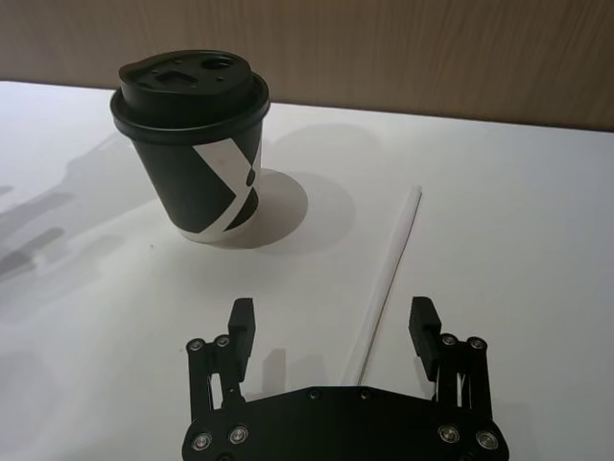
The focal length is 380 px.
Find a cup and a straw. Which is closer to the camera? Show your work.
Cup: pixel (172, 178), depth ≈ 20.2 cm
Straw: pixel (386, 278), depth ≈ 23.1 cm
Compare the depths: 20.2 < 23.1
Closer: cup
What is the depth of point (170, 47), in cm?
37.1
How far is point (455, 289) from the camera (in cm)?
22.6
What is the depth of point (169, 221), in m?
0.261
